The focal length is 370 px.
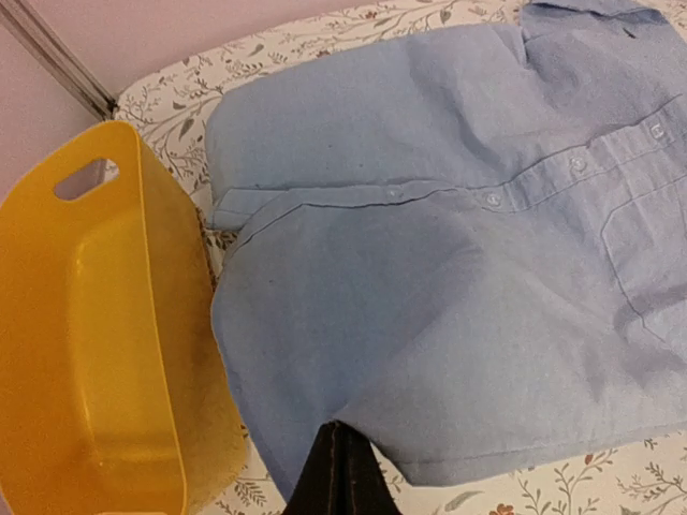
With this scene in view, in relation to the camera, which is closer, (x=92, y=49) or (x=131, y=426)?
(x=131, y=426)

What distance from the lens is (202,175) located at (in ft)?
1.156

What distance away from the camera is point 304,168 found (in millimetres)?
282

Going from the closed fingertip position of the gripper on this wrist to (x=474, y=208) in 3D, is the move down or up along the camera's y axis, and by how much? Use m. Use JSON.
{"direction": "up", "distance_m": 0.085}

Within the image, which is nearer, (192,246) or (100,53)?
(192,246)

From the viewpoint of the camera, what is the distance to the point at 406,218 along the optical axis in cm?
25.6

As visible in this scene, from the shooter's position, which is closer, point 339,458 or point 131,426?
point 339,458

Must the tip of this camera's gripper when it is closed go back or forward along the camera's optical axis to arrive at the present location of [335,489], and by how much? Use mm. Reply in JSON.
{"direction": "back", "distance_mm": 31}

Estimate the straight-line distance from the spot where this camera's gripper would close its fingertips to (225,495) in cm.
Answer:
23.4

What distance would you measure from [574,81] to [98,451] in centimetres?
61.2

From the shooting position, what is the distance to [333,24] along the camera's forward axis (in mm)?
401

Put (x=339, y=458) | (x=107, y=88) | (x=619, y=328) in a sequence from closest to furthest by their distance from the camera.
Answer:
1. (x=339, y=458)
2. (x=619, y=328)
3. (x=107, y=88)

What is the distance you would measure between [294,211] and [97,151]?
0.189 m

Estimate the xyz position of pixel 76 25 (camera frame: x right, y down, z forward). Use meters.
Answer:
(-0.343, -0.296, 0.326)

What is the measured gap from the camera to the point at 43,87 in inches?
13.47

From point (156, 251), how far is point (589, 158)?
35.6 cm

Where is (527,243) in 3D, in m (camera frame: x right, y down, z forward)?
(0.142, -0.007, 0.253)

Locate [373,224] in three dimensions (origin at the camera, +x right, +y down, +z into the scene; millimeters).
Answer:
(23, -19, 253)

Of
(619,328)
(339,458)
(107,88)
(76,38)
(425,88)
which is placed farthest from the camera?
(107,88)

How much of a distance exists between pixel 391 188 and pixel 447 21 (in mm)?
274

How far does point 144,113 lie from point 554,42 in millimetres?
507

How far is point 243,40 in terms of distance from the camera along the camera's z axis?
1.377 ft

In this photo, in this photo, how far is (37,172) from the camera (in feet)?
0.834

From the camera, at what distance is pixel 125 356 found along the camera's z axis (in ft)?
0.970

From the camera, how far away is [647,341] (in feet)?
0.719

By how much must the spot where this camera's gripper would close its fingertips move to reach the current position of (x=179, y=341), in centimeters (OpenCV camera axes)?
(-9.6, 0.1, 10.7)

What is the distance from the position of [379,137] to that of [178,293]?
0.633 ft
